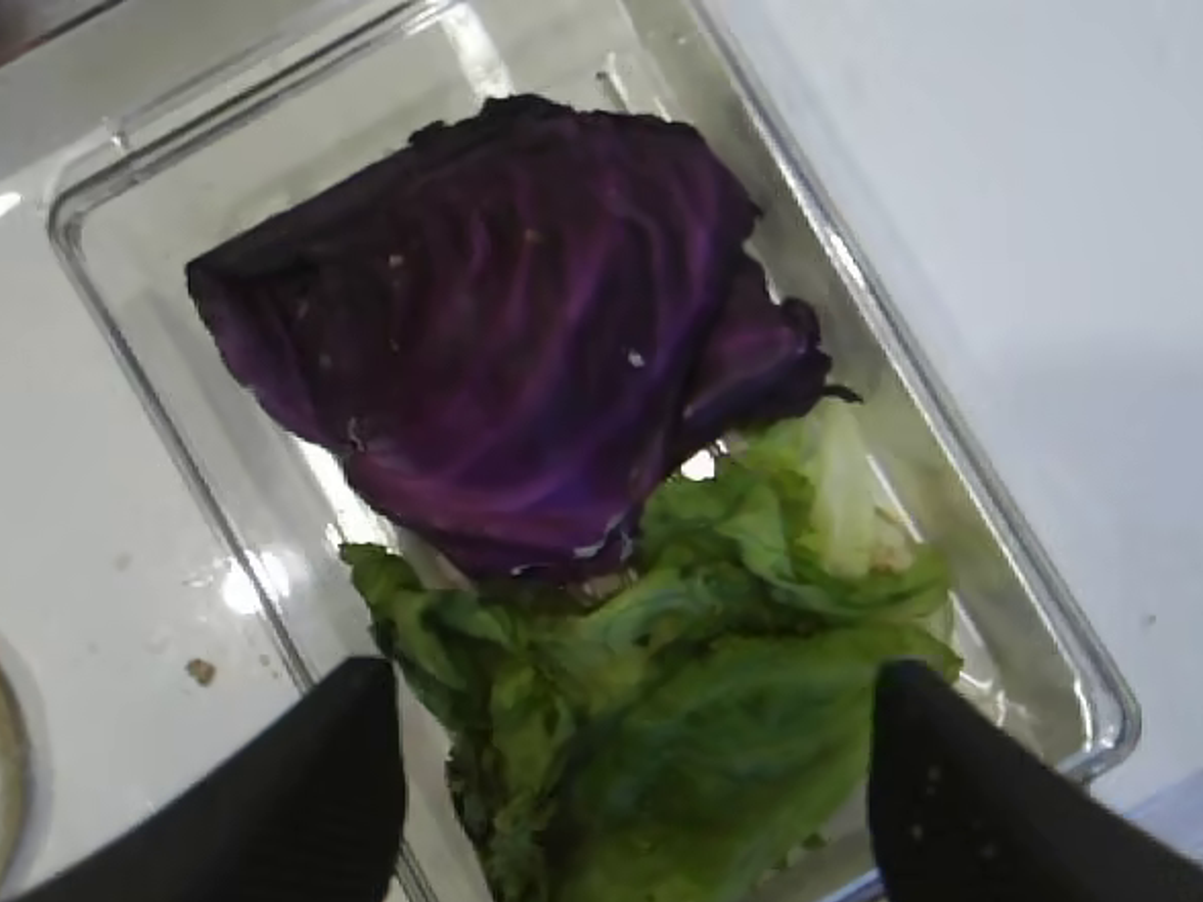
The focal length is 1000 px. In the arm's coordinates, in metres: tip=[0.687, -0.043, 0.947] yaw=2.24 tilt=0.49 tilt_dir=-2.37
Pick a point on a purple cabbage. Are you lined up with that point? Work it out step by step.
Purple cabbage: pixel (516, 318)
Going straight down, the gripper lands at: (655, 669)
Offset right in the picture ~ -0.027 m
Offset up in the picture ~ 0.069 m
Picture right, in the arm's axes = (cos(yaw), sin(yaw)) = (cos(2.24), sin(2.24)) = (-0.620, 0.784)
Picture up, in the arm's axes = (-sin(yaw), cos(yaw)) = (-0.784, -0.620)
Move = offset right * picture right + offset up * picture up = -0.027 * (-0.620, 0.784) + 0.069 * (-0.784, -0.620) = (-0.037, -0.064) m
New position = tip + move = (0.687, -0.043) + (-0.037, -0.064) = (0.650, -0.107) m
Length of the move = sqrt((-0.037)**2 + (-0.064)**2) = 0.074 m
Lined up (within 0.02 m)? 0.074 >= 0.02, so no
